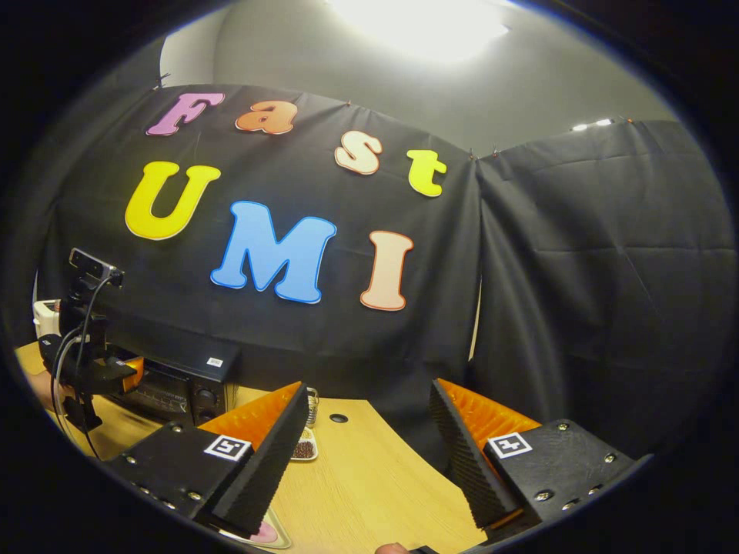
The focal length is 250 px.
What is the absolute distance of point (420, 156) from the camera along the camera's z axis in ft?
3.326

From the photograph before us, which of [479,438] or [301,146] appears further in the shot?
[301,146]

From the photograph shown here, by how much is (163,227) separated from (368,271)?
66.9cm

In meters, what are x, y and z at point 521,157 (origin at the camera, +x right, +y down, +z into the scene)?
(0.775, -0.698, 0.939)

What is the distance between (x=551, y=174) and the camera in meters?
0.775

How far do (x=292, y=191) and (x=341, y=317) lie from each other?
471 millimetres

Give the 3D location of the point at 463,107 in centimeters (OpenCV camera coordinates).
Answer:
(69.6, -143.8, 131.4)

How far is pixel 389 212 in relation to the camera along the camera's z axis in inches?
34.15

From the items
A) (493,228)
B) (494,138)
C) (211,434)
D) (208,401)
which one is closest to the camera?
(211,434)

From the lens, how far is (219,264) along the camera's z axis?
0.593 metres

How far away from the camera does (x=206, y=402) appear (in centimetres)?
30.9

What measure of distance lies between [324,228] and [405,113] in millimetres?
1155

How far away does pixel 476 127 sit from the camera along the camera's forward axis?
52.31 inches

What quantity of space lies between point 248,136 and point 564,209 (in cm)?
122.6

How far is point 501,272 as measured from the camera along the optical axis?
86.5 cm

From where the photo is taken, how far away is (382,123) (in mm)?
965

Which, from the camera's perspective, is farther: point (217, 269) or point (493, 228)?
point (493, 228)

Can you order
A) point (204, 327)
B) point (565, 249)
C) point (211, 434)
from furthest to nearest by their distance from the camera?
1. point (565, 249)
2. point (204, 327)
3. point (211, 434)

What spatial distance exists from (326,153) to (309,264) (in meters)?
0.487

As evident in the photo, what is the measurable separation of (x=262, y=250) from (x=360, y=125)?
76.8 centimetres

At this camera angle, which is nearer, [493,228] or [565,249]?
[565,249]

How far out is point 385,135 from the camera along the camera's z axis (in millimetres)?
954

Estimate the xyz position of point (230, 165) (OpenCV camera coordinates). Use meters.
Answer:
(-0.448, -0.413, 0.631)
